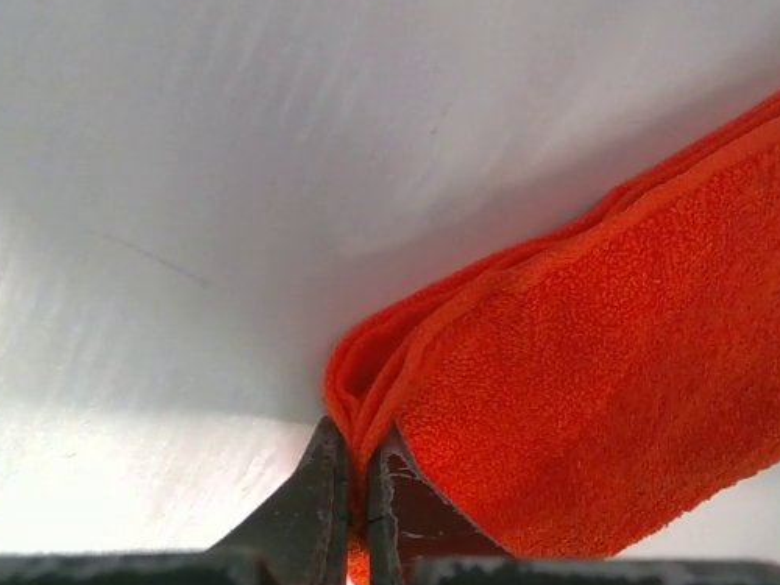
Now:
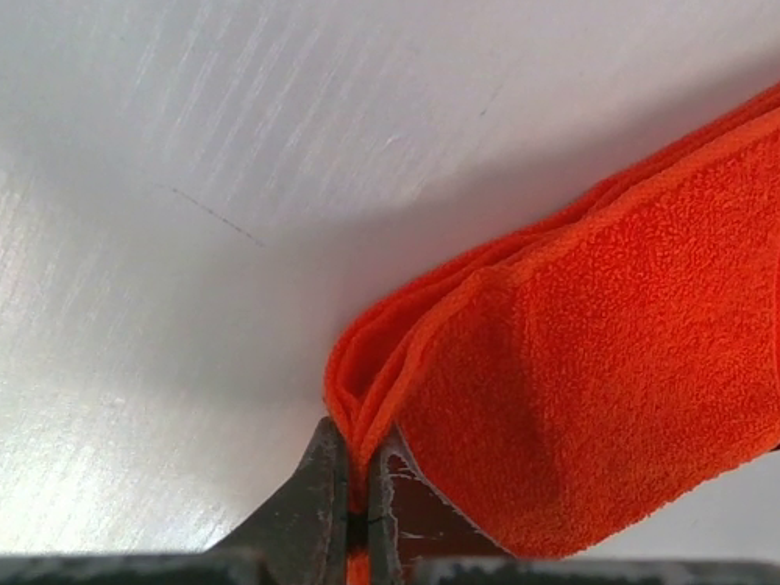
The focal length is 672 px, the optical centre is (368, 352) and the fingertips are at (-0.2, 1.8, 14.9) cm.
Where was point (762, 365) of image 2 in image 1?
[779, 371]
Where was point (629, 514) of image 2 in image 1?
[646, 524]
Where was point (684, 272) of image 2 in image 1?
[701, 278]
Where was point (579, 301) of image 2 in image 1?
[594, 310]
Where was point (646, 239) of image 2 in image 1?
[662, 245]
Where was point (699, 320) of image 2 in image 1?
[717, 327]
